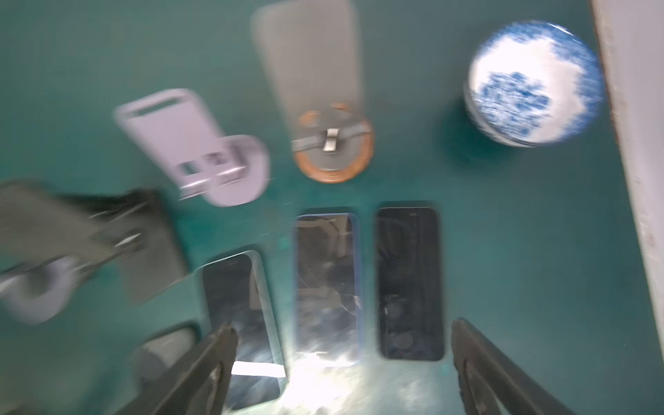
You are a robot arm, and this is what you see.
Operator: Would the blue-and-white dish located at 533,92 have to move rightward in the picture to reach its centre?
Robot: no
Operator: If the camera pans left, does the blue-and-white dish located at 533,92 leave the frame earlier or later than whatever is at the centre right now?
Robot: earlier
